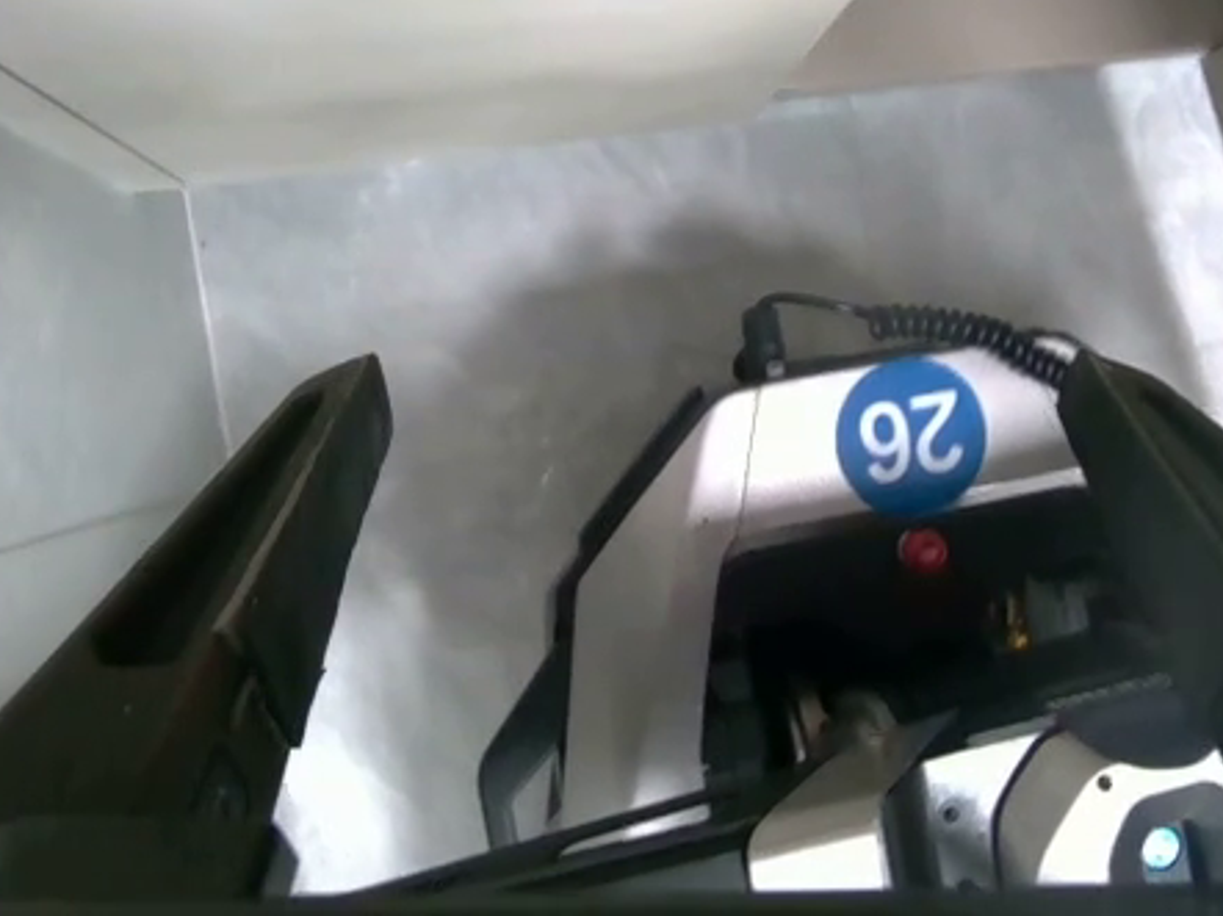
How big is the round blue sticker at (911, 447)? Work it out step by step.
Real size ≈ 9.5 cm
Edge pixels: (911, 358), (911, 513)
Apparent size = 513 - 358 = 155 px
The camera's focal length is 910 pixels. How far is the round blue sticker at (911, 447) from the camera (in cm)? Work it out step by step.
Distance from the camera = focal length × real size / apparent size = 910 × 9.5 / 155 = 55.8 cm
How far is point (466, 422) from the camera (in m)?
0.722
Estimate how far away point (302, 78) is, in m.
0.415
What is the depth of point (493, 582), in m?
0.739
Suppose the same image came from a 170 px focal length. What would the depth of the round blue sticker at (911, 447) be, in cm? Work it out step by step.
Distance from the camera = focal length × real size / apparent size = 170 × 9.5 / 155 = 10.4 cm
